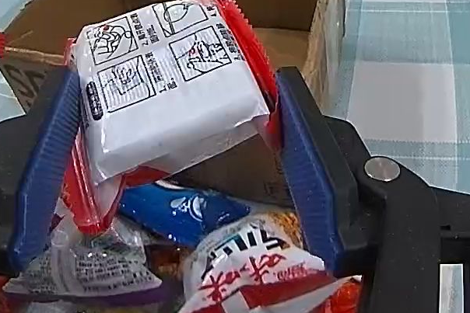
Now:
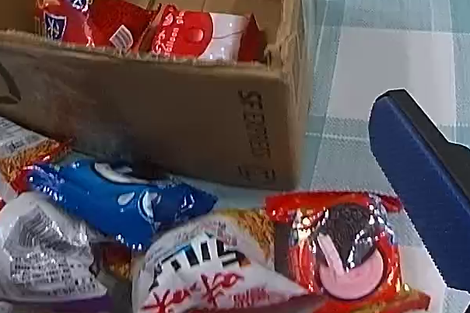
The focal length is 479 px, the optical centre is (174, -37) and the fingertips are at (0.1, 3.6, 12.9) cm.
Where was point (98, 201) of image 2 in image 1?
[153, 206]
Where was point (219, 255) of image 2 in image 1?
[264, 241]
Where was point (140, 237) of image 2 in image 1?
[190, 235]
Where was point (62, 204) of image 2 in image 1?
[121, 209]
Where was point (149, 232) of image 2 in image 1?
[198, 231]
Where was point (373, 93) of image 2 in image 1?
[383, 117]
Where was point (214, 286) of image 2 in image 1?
[260, 266]
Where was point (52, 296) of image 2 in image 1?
[112, 289]
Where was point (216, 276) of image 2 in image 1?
[262, 257]
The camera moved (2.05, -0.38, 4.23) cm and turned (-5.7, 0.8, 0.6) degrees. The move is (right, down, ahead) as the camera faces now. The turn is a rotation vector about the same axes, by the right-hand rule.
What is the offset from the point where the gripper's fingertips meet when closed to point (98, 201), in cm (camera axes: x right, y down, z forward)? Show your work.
In image 1: (153, 206)
Lens distortion: too large to triangulate
Depth ≈ 19.0 cm
Right of the camera ≈ -3.3 cm
Down from the camera ≈ 10.5 cm
Offset = (right, down, depth) − fingertips = (-3.3, 10.5, 19.0) − (0.1, 3.6, 12.9) = (-3.4, 6.9, 6.1) cm
Between the fingers? no
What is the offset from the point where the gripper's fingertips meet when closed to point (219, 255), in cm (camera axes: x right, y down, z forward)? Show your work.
In image 1: (264, 241)
Lens distortion: large, but it mostly cancels out here
Corrected for the turn = (264, 241) rotated by (5.7, -0.8, -0.6) degrees = (255, 179)
Shift in y = 179 − 255 = -76 px
Pixels from centre = 179 − (-37) = 216 px
Depth = (focal length × move down − pixels from centre × move ahead) / shift = (479 × (-0.38) − 216 × 4.23) / (-76) = (-182.02 − 913.68) / (-76) = -1095.7 / (-76) = 14.4 cm
Right of the camera ≈ 1.6 cm
Down from the camera ≈ 10.2 cm
Offset = (right, down, depth) − fingertips = (1.6, 10.2, 14.4) − (0.1, 3.6, 12.9) = (1.5, 6.6, 1.5) cm
Between the fingers? no
